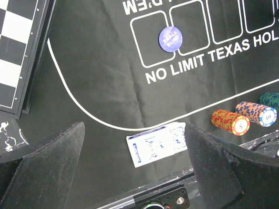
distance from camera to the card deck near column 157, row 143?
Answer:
About 36.1 centimetres.
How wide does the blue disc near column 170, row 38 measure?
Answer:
About 4.8 centimetres.
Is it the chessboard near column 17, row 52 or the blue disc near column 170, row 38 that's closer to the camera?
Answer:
The chessboard.
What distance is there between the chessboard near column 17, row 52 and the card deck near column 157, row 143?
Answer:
About 29.6 centimetres.
